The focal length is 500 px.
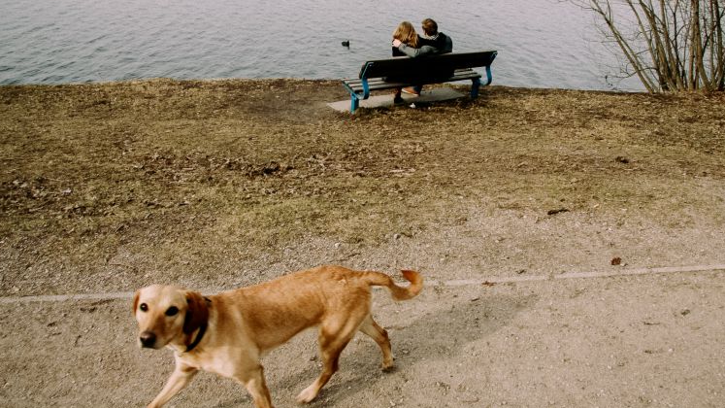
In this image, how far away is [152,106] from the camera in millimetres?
11489

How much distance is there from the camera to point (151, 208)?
7.22 m

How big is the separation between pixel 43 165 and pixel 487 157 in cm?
765

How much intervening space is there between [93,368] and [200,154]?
197 inches

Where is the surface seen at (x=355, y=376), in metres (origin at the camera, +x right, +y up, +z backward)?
(-0.06, -1.56, -4.51)

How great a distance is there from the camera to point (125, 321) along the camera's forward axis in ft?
16.8

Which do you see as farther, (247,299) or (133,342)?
(133,342)

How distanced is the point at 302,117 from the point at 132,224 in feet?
16.8

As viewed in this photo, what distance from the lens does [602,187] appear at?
7762 mm

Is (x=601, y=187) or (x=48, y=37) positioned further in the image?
(x=48, y=37)

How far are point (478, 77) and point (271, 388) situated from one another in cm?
920

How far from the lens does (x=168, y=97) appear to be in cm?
1204

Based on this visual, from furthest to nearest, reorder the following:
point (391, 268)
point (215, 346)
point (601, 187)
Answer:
point (601, 187) → point (391, 268) → point (215, 346)

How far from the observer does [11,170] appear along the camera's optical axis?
27.1 ft

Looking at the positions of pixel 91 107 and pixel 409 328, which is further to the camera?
pixel 91 107

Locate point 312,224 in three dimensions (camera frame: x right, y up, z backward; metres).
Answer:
(-0.68, -0.28, -6.77)

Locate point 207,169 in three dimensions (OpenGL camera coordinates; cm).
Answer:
(-262, 58, -844)

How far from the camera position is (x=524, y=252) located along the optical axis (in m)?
6.21

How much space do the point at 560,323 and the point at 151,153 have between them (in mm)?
7346

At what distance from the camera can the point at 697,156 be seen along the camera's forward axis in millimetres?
8959

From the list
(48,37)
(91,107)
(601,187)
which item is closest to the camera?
(601,187)

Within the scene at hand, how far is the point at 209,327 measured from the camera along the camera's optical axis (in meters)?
3.53

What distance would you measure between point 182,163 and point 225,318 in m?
5.62
